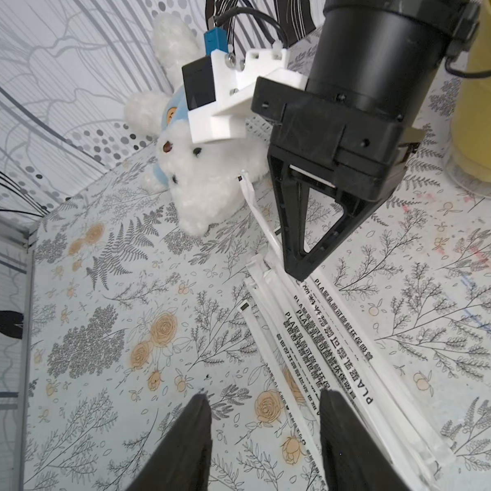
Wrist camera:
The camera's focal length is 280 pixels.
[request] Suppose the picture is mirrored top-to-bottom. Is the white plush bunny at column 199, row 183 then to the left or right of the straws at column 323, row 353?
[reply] left
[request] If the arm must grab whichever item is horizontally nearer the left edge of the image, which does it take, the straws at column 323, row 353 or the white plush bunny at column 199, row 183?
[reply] the white plush bunny
